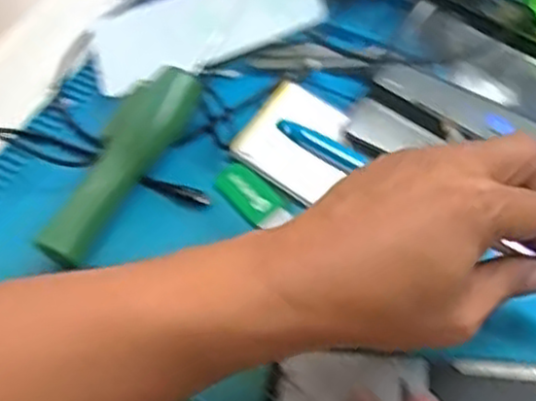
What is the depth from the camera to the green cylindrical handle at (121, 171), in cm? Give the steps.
Edges: (186, 71), (46, 255)
Real size across the line of sight: about 14.1 cm
Apparent size = sqrt((186 - 46)^2 + (255 - 71)^2) = 231 px
Focal length: about 730 px
Distance = focal length * real size / apparent size = 730 * 14.1 / 231 = 44.6 cm
